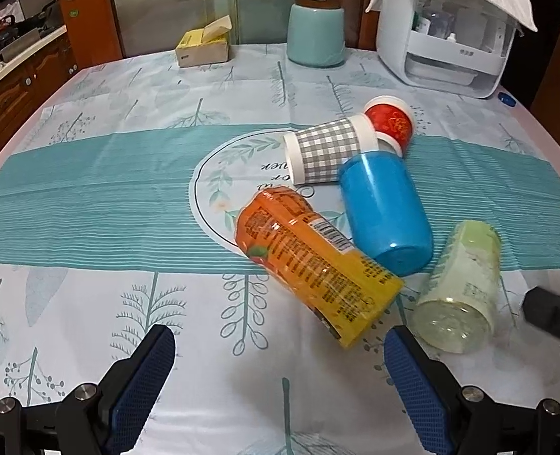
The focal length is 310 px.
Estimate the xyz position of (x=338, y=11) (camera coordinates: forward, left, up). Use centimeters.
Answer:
(45.5, -10.6, 39.3)

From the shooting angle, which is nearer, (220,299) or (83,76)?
(220,299)

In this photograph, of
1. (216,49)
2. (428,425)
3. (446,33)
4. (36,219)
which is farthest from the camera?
(216,49)

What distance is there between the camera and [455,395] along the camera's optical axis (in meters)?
0.07

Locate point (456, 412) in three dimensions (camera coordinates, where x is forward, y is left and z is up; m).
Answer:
(0.061, -0.047, -0.047)

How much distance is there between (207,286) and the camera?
9.78 inches

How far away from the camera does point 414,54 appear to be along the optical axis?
44.9cm

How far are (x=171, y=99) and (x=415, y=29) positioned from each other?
434mm

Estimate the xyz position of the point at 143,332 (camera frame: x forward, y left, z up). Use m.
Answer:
(0.219, 0.109, -0.082)

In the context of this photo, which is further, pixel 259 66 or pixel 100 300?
pixel 259 66

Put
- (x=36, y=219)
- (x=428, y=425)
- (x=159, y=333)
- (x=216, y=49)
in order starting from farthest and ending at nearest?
(x=216, y=49), (x=36, y=219), (x=159, y=333), (x=428, y=425)

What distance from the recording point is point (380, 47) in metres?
0.54

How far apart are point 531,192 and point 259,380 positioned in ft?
1.45

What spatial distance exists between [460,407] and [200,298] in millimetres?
212

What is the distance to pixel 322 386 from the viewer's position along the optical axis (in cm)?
19.8

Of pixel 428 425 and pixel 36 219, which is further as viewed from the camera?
pixel 36 219

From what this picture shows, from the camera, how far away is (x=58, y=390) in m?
0.18

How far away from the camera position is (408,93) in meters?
0.49

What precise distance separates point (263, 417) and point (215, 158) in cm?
27.7

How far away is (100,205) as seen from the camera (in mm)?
305

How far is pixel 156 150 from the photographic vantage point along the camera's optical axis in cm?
36.5

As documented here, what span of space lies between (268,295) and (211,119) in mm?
276

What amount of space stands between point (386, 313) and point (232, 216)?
0.547 ft
